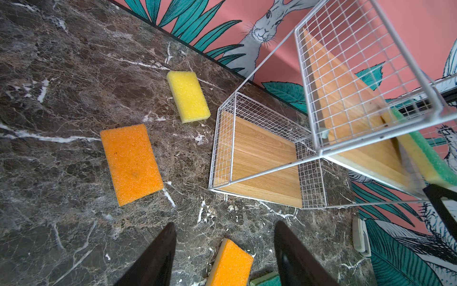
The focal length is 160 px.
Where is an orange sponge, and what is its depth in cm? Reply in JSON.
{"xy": [134, 169], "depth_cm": 26.4}
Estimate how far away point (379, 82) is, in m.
0.56
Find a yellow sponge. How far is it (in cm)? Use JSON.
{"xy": [183, 81], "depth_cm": 37.3}
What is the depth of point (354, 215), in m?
0.62
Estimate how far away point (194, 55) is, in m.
0.45
